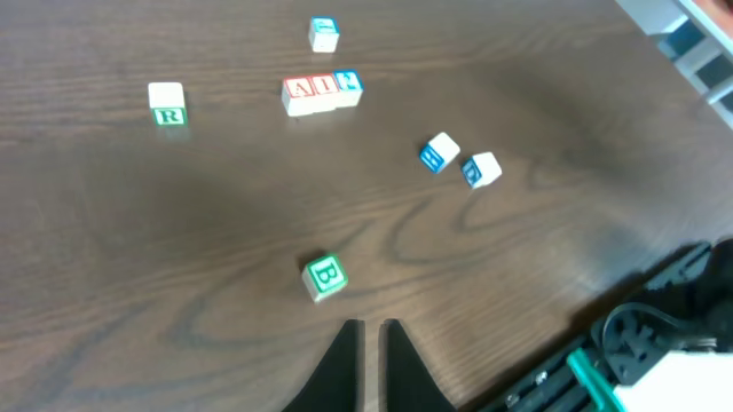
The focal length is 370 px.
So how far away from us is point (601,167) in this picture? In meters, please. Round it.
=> Looking through the camera, point (601,167) is about 0.56 meters away.
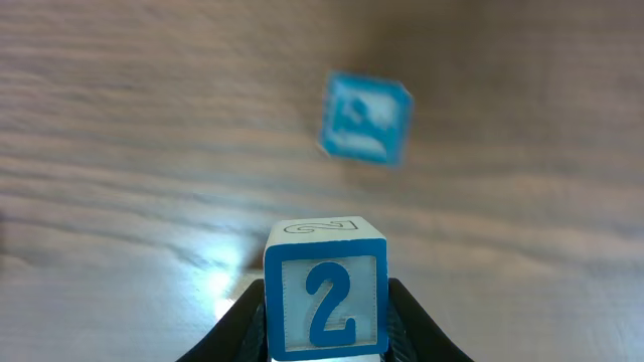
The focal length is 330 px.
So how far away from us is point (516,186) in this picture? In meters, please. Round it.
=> Looking through the camera, point (516,186) is about 0.16 meters away.
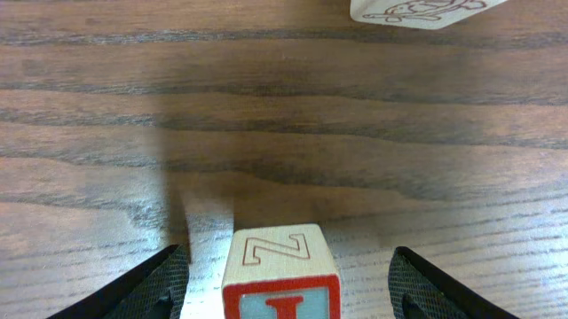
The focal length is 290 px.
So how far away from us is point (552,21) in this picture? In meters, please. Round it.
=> Looking through the camera, point (552,21) is about 0.09 meters away.
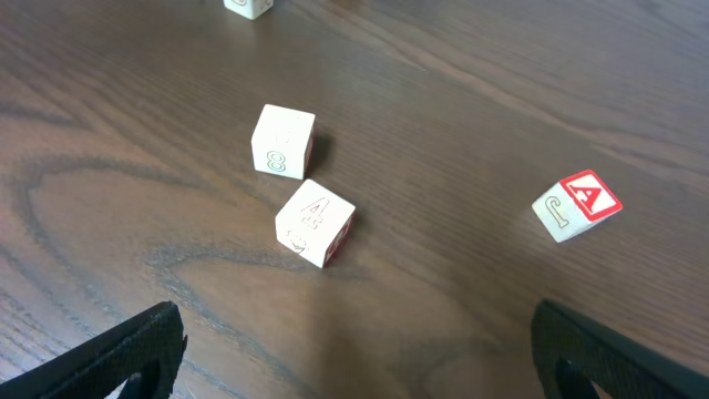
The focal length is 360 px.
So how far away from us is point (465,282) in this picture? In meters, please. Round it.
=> Looking through the camera, point (465,282) is about 0.20 meters away.
